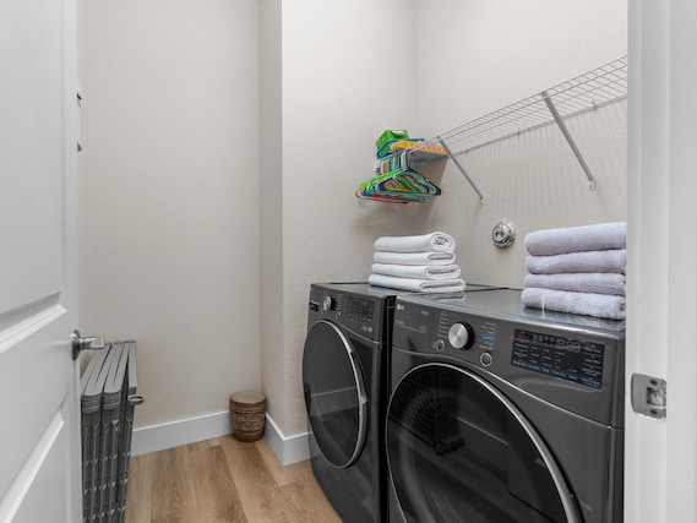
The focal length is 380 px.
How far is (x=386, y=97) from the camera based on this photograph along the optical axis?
2.07 metres

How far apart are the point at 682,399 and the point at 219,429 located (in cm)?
213

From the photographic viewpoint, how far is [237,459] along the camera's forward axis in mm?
1846

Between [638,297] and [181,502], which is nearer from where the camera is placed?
[638,297]

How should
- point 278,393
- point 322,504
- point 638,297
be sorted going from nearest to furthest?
point 638,297 < point 322,504 < point 278,393

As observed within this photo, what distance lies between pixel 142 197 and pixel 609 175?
2.02m

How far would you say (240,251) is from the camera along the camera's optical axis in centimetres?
214

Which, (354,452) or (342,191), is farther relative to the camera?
(342,191)

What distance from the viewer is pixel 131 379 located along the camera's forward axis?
1.32m

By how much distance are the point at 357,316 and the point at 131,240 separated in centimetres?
128

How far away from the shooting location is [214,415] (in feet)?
6.76

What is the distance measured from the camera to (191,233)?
2.02 metres

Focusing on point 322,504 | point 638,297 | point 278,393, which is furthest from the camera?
point 278,393

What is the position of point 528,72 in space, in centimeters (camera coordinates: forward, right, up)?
(147, 71, 74)

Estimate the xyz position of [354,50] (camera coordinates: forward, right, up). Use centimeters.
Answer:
(198, 3, 111)

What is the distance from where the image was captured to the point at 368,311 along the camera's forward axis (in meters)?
1.31

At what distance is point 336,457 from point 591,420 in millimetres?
1057

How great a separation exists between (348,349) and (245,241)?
1.07m

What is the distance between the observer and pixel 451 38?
6.03 ft

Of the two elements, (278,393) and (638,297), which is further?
(278,393)

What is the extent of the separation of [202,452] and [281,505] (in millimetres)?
613

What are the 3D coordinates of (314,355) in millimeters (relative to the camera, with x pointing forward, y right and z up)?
(1646, -150, -413)

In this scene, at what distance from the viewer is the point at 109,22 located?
6.07 ft
